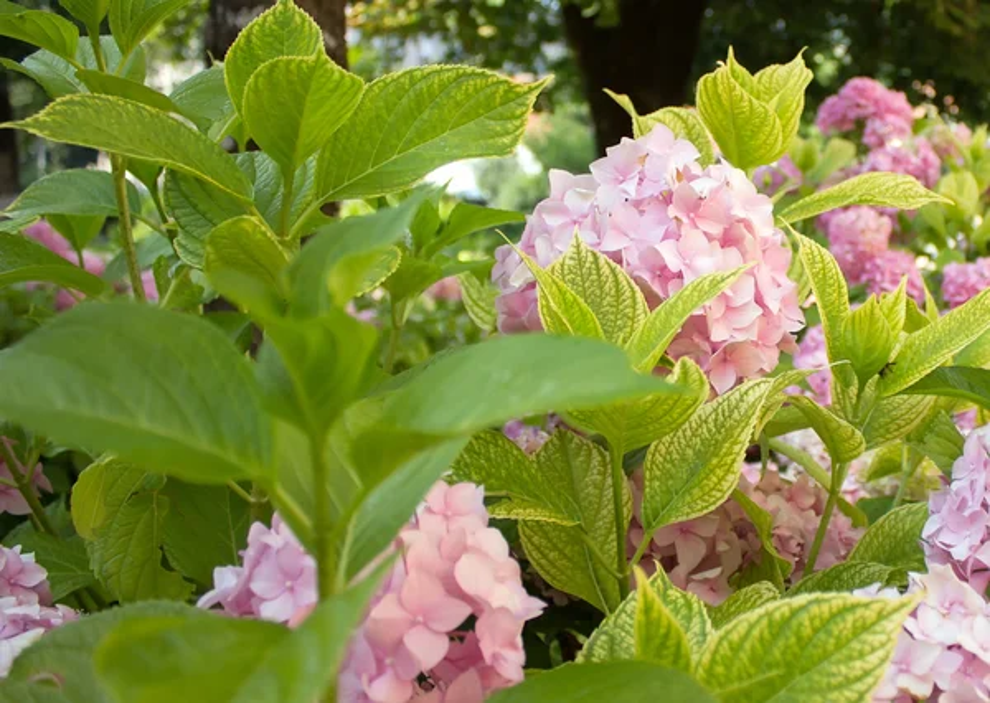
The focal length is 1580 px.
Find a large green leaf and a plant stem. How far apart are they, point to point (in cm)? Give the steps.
Large green leaf: pixel (137, 137), depth: about 82.0 cm
Plant stem: pixel (320, 517), depth: about 59.9 cm
Difference in the image plane: about 21.1 cm
Depth difference = 82.0 - 59.9 = 22.1 cm
Total distance = sqrt(difference in the image plane^2 + depth difference^2) = sqrt(21.1^2 + 22.1^2) = 30.6 cm
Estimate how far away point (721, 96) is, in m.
1.010
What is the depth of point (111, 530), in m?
0.965
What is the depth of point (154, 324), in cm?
59.6
